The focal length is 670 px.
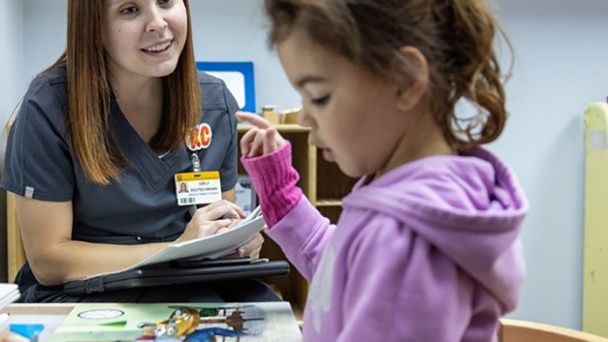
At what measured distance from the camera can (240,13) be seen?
7.73ft

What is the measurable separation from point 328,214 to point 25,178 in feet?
4.02

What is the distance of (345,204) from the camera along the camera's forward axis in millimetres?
748

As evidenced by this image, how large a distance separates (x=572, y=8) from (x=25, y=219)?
82.7 inches

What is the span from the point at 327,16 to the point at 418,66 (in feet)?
0.34

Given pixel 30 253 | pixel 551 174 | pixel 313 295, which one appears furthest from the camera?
pixel 551 174

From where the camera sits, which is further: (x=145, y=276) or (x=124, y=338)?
(x=145, y=276)

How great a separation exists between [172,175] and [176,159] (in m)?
0.04

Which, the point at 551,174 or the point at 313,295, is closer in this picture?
the point at 313,295

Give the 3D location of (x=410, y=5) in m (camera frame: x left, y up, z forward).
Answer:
(-0.11, 0.16, 0.68)

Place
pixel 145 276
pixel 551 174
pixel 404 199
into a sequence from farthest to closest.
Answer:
pixel 551 174 > pixel 145 276 > pixel 404 199

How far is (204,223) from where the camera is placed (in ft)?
4.13

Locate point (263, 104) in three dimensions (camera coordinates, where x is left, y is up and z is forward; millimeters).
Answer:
(147, 239, 2396)

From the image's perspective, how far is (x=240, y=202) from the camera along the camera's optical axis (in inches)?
86.7

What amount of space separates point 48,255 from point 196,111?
0.43 meters

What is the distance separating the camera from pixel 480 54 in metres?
0.72

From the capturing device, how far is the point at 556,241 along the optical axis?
2537mm

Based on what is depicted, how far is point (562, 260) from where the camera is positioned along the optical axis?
8.33 feet

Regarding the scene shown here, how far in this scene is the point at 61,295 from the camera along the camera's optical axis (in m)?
1.19

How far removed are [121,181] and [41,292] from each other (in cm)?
26

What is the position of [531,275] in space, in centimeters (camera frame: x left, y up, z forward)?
(-83, -39, 254)

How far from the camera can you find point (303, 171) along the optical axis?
218cm
